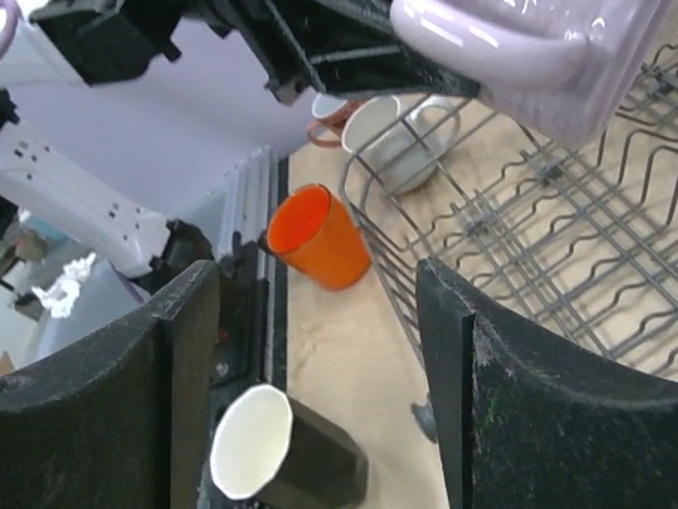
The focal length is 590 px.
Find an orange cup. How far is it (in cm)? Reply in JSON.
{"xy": [318, 233], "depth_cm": 58.1}
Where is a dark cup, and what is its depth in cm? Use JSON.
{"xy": [278, 470], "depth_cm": 40.5}
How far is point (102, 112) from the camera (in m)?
0.86
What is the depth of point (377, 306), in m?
0.59
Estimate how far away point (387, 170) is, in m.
0.61
